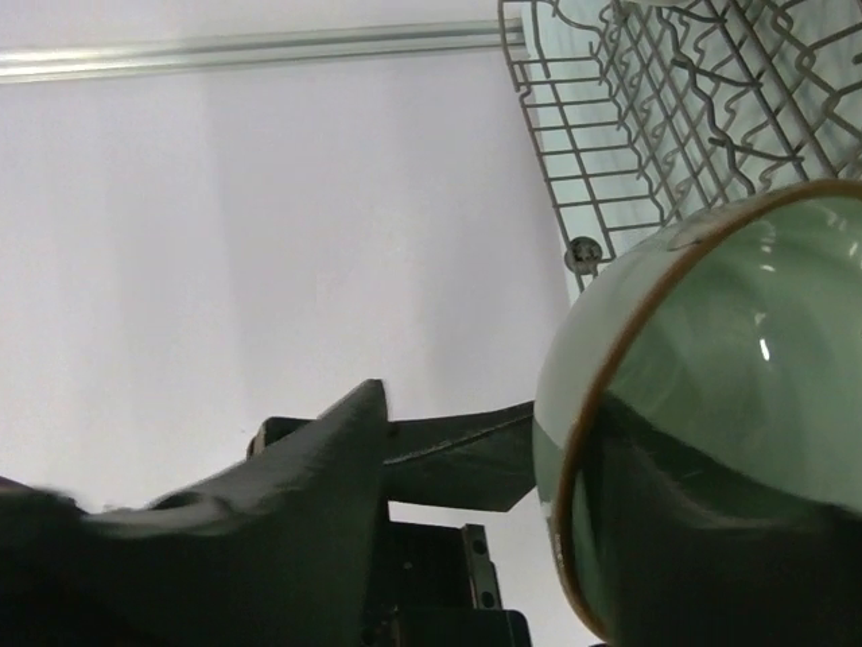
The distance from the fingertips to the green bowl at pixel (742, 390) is 7.7 centimeters.
